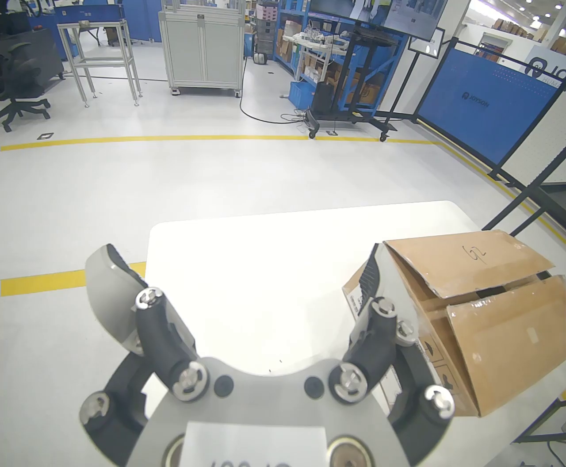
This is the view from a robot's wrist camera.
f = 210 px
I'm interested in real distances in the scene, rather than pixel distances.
Question: What's the straight distance from the spot at pixel (276, 16) over to the spot at pixel (128, 238)? Answer in a sentence.
Answer: The actual distance between the spot at pixel (276, 16) and the spot at pixel (128, 238) is close to 20.1 feet.

Question: Looking at this photo, what's the depth of the spot at pixel (194, 153)? Answer in a sentence.
Answer: The range from the camera to the spot at pixel (194, 153) is 6.1 feet.

Question: If I'm looking through this camera, how far away is the spot at pixel (364, 40)? Answer in a sentence.
Answer: As far as I can tell, the spot at pixel (364, 40) is 6.7 feet from the camera.

Question: What's the range from the camera to the spot at pixel (425, 197)? Answer in a sentence.
Answer: Looking through the camera, the spot at pixel (425, 197) is about 6.2 feet away.

Question: Camera distance of the spot at pixel (40, 239)? Answer in a sentence.
Answer: The range from the camera to the spot at pixel (40, 239) is 3.6 feet.

Question: Estimate the distance that separates the spot at pixel (364, 40) and the spot at pixel (425, 197). Answer in a sentence.
Answer: The spot at pixel (364, 40) and the spot at pixel (425, 197) sit about 5.7 feet from each other.

Question: From the camera, how far is the spot at pixel (178, 256)? Answer in a sentence.
Answer: As far as I can tell, the spot at pixel (178, 256) is 1.5 feet from the camera.

Question: Checking: how far is the spot at pixel (178, 256) from the spot at pixel (40, 239)? Reply in plain English.
Answer: Straight-line distance, the spot at pixel (178, 256) to the spot at pixel (40, 239): 4.2 feet.

